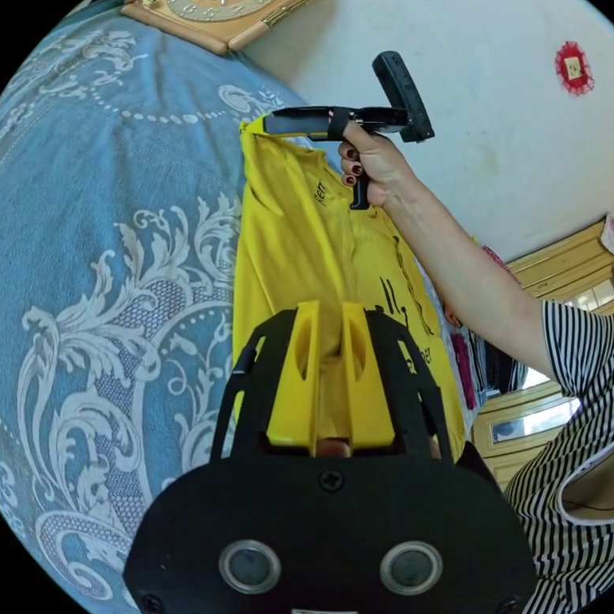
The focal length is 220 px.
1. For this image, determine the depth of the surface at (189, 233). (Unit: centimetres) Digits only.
24
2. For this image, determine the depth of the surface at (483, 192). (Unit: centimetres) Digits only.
113
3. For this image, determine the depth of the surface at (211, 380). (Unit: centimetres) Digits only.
20
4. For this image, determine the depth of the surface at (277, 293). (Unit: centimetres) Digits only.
29
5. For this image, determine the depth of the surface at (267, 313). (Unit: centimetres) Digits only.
26
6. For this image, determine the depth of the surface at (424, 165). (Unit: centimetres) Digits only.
101
